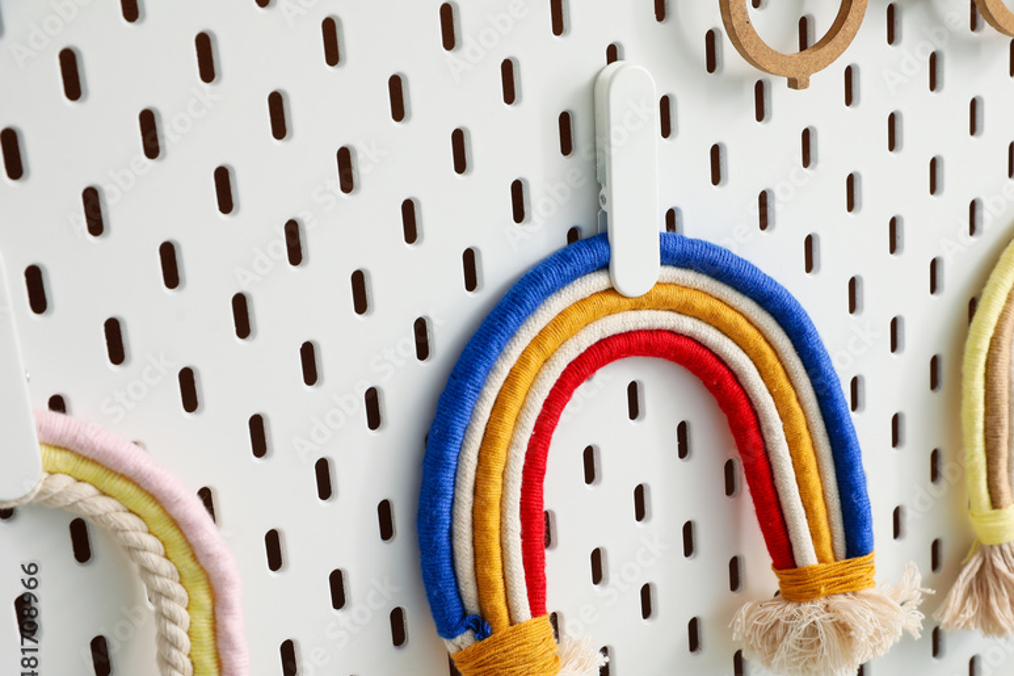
Operator: how far between the white yarn cord @ x=554, y=376 and the mustard yellow yarn cord @ x=550, y=347
[cm] No need to be exact. Answer in JSON.
Robot: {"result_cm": 1}
Operator: Estimate the distance that separates the pink yarn wrap @ x=209, y=561 and the white plastic hanger clip @ x=630, y=175. [cm] No need to be exact. Answer in JSON.
Robot: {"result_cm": 21}
Operator: Need depth of the white yarn cord @ x=554, y=376 from the camera. [cm] No need to be exact. Answer in JSON.
Robot: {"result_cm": 68}
Operator: Tell me the distance between the camera and the mustard yellow yarn cord @ x=550, y=347. [cm] No need to be exact. Answer in JSON.
Robot: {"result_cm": 67}
Operator: Measure the straight-line distance from point x=421, y=498 to point x=476, y=57. [cm] No need to be exact. Answer in JSON.
Robot: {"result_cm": 16}
Operator: How far is point x=421, y=498 from where the picture was taken? [cm] No need to be exact. Answer in JSON.
Robot: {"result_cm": 67}
Operator: Point x=105, y=93 to the blue yarn cord @ x=520, y=313, how far? [cm] No need to be exact. Answer in JSON.
Robot: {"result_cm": 16}
Operator: What's the distance to the blue yarn cord @ x=520, y=313 from the camera position? [cm] No need to be exact. Answer in JSON.
Robot: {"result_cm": 67}
